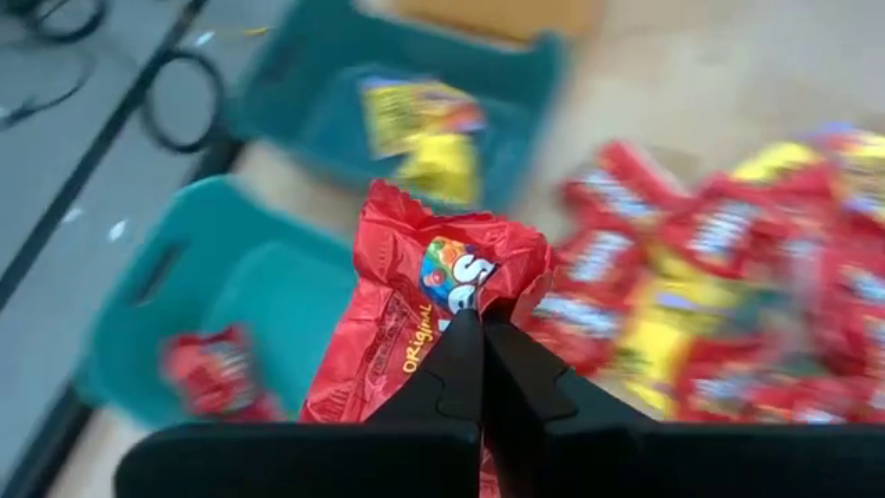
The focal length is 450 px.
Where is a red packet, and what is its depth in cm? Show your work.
Position in the image: (625, 187)
Edge pixels: (596, 164), (651, 222)
Apparent size = √((651 − 596)² + (222 − 164)²) = 80 px
True size ≈ 5.8 cm
Depth = focal length × true size ÷ apparent size = 450 × 5.8 ÷ 80 = 32.6 cm
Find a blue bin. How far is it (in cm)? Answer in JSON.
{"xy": [231, 264], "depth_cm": 33.0}
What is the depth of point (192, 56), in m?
1.44
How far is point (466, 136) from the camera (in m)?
0.36
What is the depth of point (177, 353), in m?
0.27
